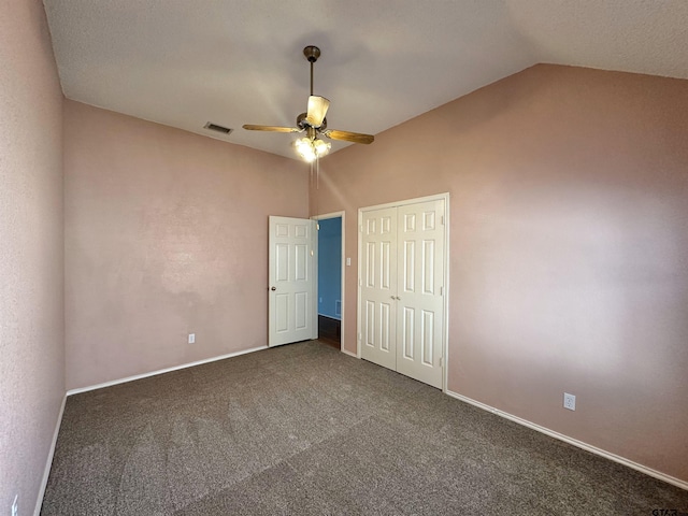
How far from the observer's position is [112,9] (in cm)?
185

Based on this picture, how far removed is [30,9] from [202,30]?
34.8 inches

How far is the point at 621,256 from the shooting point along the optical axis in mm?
2006

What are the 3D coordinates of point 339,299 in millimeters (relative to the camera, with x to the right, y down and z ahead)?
(-108, 925, 6391)

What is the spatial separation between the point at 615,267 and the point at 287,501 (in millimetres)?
2665

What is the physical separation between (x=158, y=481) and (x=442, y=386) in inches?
101

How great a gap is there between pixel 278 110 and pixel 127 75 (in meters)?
1.33

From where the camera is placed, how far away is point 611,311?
6.75 feet

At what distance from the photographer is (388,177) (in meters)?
3.64

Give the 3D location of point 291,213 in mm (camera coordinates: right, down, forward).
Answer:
(-854, -731, 4680)

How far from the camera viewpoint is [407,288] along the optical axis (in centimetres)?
344

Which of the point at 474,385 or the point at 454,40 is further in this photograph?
the point at 474,385

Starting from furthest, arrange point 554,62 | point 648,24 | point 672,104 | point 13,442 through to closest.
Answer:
point 554,62
point 672,104
point 648,24
point 13,442

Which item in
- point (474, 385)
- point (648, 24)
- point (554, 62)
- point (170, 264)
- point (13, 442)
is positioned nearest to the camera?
point (13, 442)

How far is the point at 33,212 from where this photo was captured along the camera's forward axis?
1688 millimetres

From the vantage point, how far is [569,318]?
2248 mm

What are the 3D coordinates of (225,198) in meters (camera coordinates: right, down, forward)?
(-1.65, -0.83, 3.97)

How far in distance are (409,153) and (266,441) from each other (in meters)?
3.23

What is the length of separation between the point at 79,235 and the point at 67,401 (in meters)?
1.64

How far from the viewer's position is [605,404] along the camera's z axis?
2.08m

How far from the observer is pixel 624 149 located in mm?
1992

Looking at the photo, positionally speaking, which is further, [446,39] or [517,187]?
[517,187]
